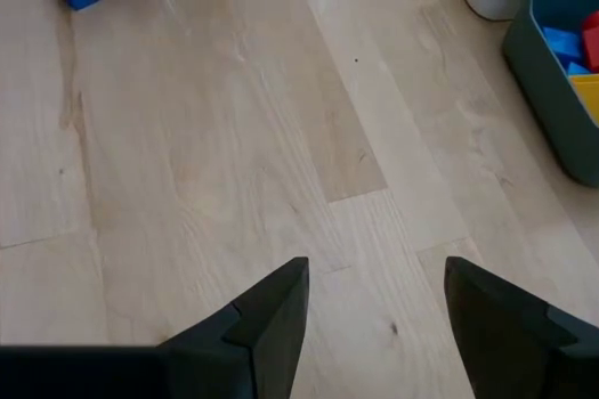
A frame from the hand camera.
Q: my fingertips and the small blue block located at (576, 68), less than 6 inches apart? (Y/N)
A: N
